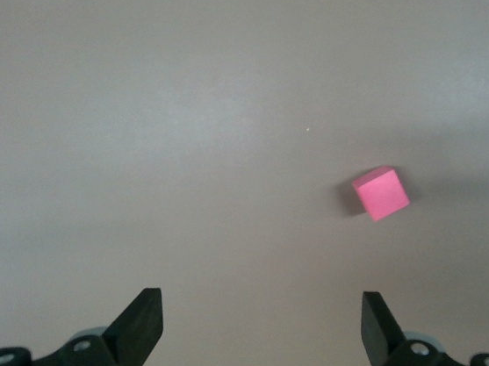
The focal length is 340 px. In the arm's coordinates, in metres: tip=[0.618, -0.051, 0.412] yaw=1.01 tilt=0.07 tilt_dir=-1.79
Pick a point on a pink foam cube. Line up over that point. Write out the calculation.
Pink foam cube: pixel (379, 189)
Spot straight below the gripper: (294, 191)
Gap right in the image ≈ 0.130 m
Gap up in the image ≈ 0.010 m
Image right, in the arm's axes = (cos(yaw), sin(yaw)) = (cos(1.01), sin(1.01)) = (0.532, 0.847)
Image up, in the arm's axes = (-sin(yaw), cos(yaw)) = (-0.847, 0.532)
Move = gap right × image right + gap up × image up = 0.130 × (0.532, 0.847) + 0.010 × (-0.847, 0.532) = (0.061, 0.115) m
Goal = tip + move = (0.618, -0.051) + (0.061, 0.115) = (0.679, 0.064) m
Length of the move = √(0.061² + 0.115²) = 0.130 m
Already lined up (within 0.02 m)? 0.130 ≥ 0.02, so no
